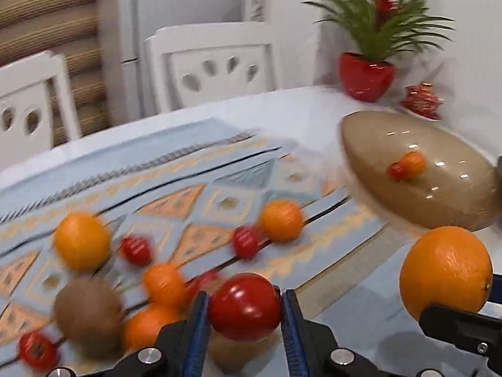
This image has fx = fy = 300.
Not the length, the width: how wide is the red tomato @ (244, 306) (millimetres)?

27 mm

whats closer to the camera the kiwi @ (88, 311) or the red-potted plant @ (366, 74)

the kiwi

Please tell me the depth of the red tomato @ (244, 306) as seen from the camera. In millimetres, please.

108 mm

